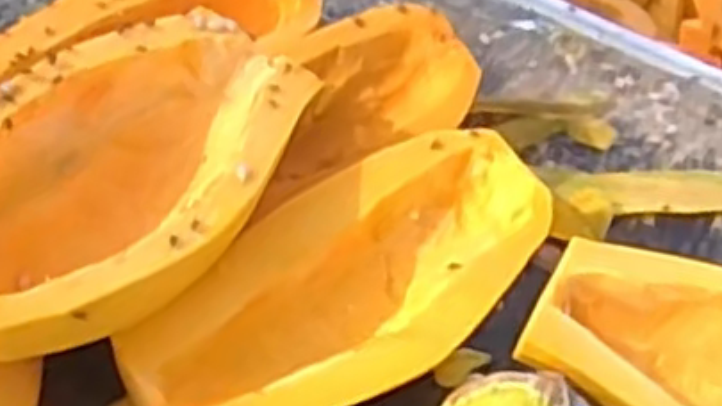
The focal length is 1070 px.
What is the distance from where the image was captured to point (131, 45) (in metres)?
0.597

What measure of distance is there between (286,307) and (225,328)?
37 mm

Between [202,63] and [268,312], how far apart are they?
15.2cm

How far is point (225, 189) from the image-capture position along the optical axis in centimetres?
56.1

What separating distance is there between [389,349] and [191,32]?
0.215 m

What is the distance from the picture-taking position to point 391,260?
63.5 centimetres

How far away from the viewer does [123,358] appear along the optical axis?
0.555 metres

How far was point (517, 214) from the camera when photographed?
63.6 centimetres

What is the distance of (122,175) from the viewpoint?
604 millimetres

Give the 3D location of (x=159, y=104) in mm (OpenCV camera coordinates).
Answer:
(-117, -58, 615)

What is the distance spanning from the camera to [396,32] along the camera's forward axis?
708mm

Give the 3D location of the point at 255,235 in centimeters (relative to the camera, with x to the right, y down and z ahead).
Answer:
(-5.9, 1.8, 59.8)

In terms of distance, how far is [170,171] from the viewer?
0.617 m

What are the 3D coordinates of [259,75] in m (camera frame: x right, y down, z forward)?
(-0.060, -0.075, 0.631)

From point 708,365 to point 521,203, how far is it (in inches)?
5.14

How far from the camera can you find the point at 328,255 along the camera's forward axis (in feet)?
2.004

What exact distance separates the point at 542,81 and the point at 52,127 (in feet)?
1.275
